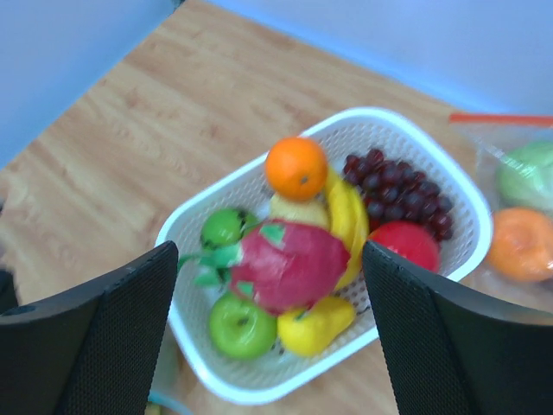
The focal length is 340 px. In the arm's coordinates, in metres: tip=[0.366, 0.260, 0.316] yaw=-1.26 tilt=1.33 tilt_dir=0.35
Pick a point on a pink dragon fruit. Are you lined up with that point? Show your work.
Pink dragon fruit: at (289, 264)
Going straight down, the gripper lands at: (302, 318)
Error right in the picture ≈ -0.005 m
Error up in the picture ≈ 0.039 m
Picture right, in the arm's axes = (cos(yaw), sin(yaw)) = (cos(-1.26), sin(-1.26)) = (0.306, -0.952)
Picture up, in the arm's axes = (-sin(yaw), cos(yaw)) = (0.952, 0.306)
Move = error right × picture right + error up × picture up = -0.005 × (0.306, -0.952) + 0.039 × (0.952, 0.306) = (0.036, 0.017) m
Goal = tip + move = (0.366, 0.260) + (0.036, 0.017) = (0.402, 0.277) m
Distance to move = √(0.036² + 0.017²) = 0.040 m
Lined up (within 0.02 m)? 0.040 ≥ 0.02, so no
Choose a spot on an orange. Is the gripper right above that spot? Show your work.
Orange: at (296, 167)
Going straight down, the gripper lands at: (302, 318)
Error right in the picture ≈ 0.002 m
Error up in the picture ≈ 0.152 m
Picture right, in the arm's axes = (cos(yaw), sin(yaw)) = (cos(-1.26), sin(-1.26)) = (0.306, -0.952)
Picture up, in the arm's axes = (-sin(yaw), cos(yaw)) = (0.952, 0.306)
Move = error right × picture right + error up × picture up = 0.002 × (0.306, -0.952) + 0.152 × (0.952, 0.306) = (0.145, 0.045) m
Goal = tip + move = (0.366, 0.260) + (0.145, 0.045) = (0.511, 0.305) m
Distance to move = √(0.145² + 0.045²) = 0.152 m
Lined up (within 0.02 m)? 0.152 ≥ 0.02, so no
